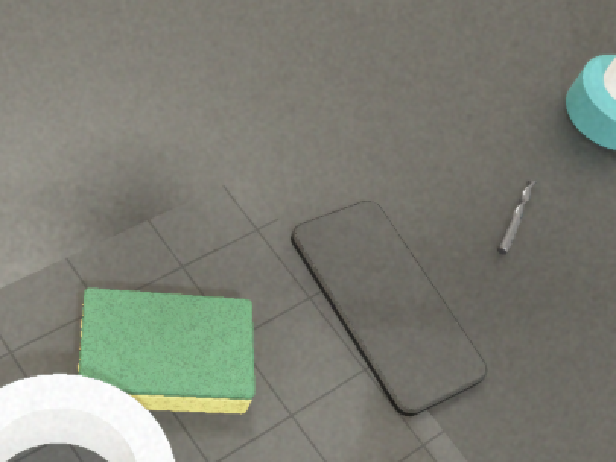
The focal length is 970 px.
Tell me the distance between the camera and point (158, 306). Tell me briefly. -> 21.2 inches or so.
From the camera, how far is the sponge at (171, 348)? Tell me briefly. -> 20.7 inches from the camera.
How far into the scene is the phone at (388, 307), counting from the camera? Answer in a sentence. -> Its depth is about 23.5 inches.
